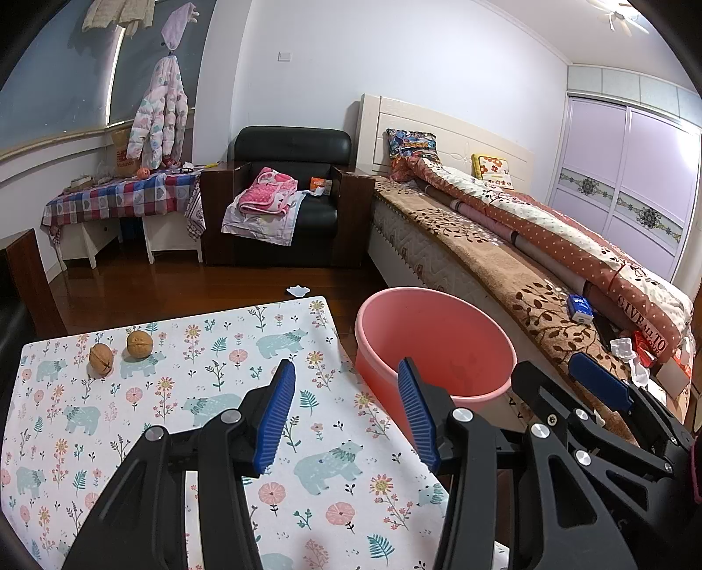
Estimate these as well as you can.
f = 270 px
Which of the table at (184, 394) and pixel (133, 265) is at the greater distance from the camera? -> Pixel (133, 265)
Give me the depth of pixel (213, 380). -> 262 millimeters
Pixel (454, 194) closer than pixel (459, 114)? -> Yes
